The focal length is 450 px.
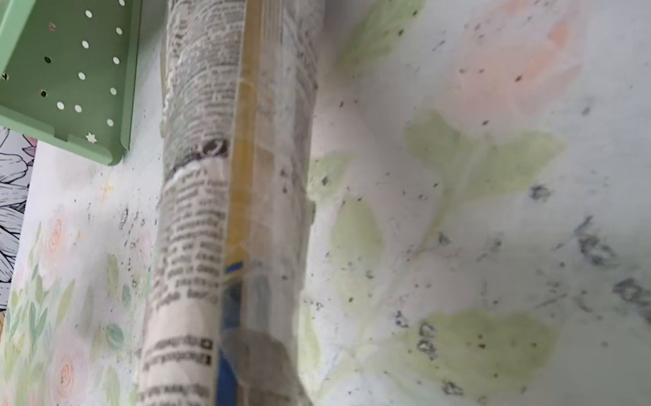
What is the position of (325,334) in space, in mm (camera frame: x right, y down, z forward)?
(0, 54, 195)

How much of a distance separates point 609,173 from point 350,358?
96mm

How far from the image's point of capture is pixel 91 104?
0.369m

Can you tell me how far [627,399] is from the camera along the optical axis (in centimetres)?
13.4

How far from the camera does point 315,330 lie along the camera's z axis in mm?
199

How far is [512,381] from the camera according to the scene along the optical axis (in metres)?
0.150

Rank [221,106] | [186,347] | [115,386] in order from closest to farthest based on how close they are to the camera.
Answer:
[186,347] < [221,106] < [115,386]

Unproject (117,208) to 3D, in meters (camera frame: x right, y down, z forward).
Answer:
(-0.182, 0.002, 0.369)

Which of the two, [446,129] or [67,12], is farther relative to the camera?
[67,12]

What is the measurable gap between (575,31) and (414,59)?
0.053 metres

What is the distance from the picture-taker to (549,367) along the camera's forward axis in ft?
0.478

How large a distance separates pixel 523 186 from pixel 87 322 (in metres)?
0.345

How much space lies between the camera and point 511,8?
7.55 inches

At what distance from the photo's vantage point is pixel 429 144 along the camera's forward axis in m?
0.194

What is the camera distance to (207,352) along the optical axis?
0.072m

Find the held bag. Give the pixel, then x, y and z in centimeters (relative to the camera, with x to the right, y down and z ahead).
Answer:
(227, 228), at (-1.9, 0.5, 8.7)

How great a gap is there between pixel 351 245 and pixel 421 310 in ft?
0.135

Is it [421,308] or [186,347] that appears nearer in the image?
[186,347]
